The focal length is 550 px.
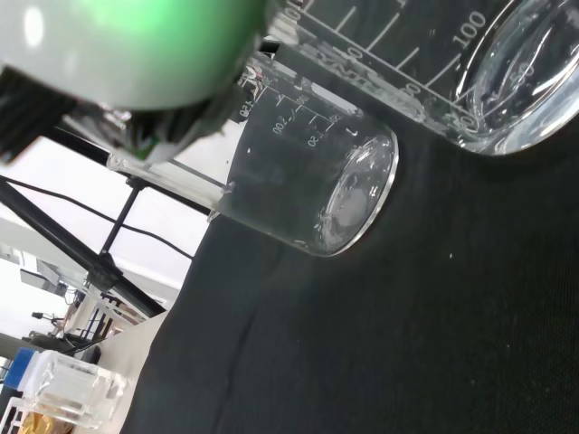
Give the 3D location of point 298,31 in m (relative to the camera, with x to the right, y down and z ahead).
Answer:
(0.002, -0.044, 0.130)

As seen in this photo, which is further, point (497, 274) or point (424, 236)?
point (424, 236)

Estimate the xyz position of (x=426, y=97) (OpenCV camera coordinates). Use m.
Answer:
(0.033, -0.030, 0.136)

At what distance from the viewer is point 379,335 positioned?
16.8 centimetres

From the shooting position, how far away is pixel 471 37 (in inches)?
4.86

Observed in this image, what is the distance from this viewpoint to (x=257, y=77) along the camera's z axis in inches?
8.70

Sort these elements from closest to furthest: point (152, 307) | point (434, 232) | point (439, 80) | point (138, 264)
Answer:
point (439, 80), point (434, 232), point (152, 307), point (138, 264)

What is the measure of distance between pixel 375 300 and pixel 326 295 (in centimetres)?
3.8

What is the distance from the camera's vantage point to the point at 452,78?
0.130 meters

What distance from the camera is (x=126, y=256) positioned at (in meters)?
2.032

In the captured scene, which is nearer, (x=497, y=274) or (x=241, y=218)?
(x=497, y=274)

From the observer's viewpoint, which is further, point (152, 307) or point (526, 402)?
point (152, 307)

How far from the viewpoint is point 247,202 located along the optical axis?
22.8 cm

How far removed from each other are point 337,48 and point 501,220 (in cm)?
5.9

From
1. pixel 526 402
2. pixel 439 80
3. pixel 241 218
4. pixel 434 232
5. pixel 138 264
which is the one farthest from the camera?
pixel 138 264

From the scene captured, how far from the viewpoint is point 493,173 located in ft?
0.498

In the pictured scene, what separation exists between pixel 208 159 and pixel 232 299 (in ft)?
0.421

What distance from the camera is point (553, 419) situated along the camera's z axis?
10.3cm

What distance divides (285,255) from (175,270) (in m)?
1.821

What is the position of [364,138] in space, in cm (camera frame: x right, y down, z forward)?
(3.0, -3.3, 22.8)

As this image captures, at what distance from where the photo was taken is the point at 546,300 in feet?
0.381

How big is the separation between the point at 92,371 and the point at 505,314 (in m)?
0.552
